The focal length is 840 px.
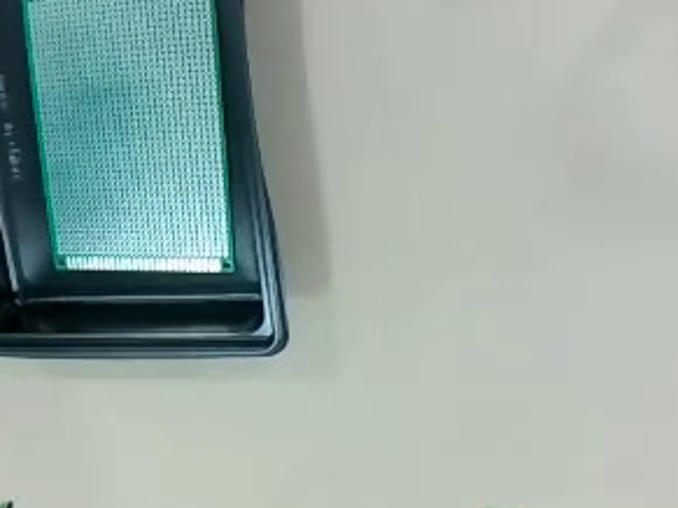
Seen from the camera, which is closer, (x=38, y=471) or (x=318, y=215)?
(x=318, y=215)

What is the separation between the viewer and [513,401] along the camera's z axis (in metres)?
0.330

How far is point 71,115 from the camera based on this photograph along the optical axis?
0.318m

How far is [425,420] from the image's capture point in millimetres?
338

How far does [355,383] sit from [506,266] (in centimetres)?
7.9

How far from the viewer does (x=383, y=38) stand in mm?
293

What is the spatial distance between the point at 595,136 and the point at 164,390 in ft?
0.678

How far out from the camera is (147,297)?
0.337m

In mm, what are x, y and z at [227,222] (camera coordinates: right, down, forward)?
(-43, -12, 322)

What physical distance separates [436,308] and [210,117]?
113 mm

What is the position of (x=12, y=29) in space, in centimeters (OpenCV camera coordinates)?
(-12.9, -9.2, 31.0)

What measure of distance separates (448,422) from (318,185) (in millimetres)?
111

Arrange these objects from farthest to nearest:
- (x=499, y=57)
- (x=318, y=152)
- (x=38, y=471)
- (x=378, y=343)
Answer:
(x=38, y=471) → (x=378, y=343) → (x=318, y=152) → (x=499, y=57)

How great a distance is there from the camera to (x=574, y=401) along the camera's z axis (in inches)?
12.82

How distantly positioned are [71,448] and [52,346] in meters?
0.077

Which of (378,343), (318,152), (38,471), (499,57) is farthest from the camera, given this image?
(38,471)

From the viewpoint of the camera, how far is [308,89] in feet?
0.995

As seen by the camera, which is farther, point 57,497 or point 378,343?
point 57,497

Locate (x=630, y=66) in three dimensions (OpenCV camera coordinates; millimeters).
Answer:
(105, -67, 282)

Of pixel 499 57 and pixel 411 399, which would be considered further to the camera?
pixel 411 399

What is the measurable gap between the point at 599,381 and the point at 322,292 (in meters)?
0.117

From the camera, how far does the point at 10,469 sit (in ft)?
1.254

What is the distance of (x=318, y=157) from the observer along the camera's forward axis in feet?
1.020
